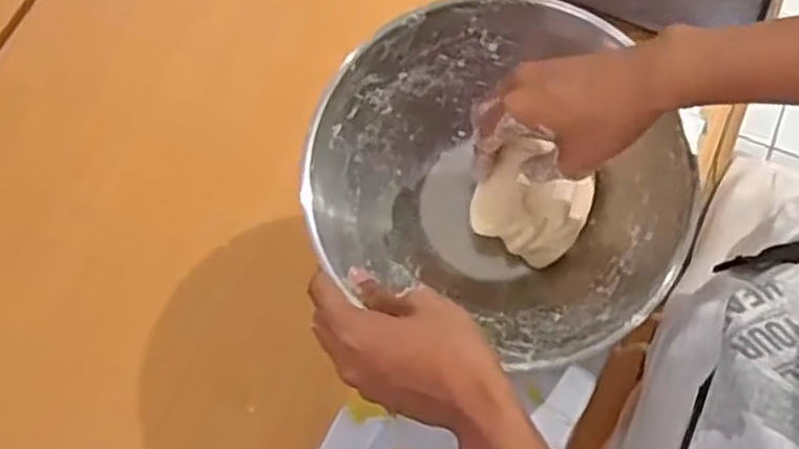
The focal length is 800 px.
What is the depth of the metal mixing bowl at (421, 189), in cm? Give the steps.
Opposite edges: (300, 182), (700, 182)
Real span ≈ 29.7 cm
Span in the image = 700 - 300 = 400 px
Depth = focal length · real span / span in the image = 800 · 29.7 / 400 = 59.4 cm
